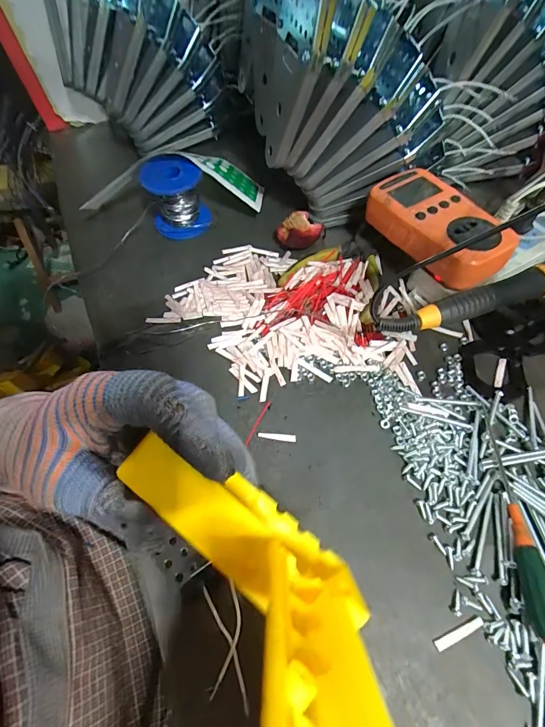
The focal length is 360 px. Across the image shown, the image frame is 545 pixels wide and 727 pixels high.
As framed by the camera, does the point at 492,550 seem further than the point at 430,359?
No

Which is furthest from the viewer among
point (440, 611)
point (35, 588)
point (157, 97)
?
point (157, 97)

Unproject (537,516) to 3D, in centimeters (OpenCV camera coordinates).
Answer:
(18.3, 10.5, 25.1)

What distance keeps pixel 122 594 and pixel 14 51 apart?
60.8 centimetres

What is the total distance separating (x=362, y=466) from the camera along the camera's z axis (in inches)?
10.89

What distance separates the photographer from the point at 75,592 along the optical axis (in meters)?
0.30

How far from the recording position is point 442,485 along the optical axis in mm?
266

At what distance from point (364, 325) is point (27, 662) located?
0.35 m

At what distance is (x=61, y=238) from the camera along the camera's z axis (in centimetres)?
148.1

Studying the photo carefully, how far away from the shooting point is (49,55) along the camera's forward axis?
1.372 ft

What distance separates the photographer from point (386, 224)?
0.34 meters

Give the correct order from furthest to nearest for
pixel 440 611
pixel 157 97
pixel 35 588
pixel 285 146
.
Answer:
pixel 157 97 → pixel 285 146 → pixel 35 588 → pixel 440 611

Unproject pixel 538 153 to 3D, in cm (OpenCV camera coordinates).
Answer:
(30.1, -23.8, 41.2)

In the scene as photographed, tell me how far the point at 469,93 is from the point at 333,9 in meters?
0.17

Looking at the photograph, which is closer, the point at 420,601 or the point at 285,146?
the point at 420,601

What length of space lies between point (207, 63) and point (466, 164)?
1.076 ft

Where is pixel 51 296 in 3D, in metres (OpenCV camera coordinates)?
(-0.814, -0.246, 1.343)

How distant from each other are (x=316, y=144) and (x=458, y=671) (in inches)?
16.11

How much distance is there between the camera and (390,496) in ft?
0.87

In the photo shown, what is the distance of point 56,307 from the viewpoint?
53.16 inches

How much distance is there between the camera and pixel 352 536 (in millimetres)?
252

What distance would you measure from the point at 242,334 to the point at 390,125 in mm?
228
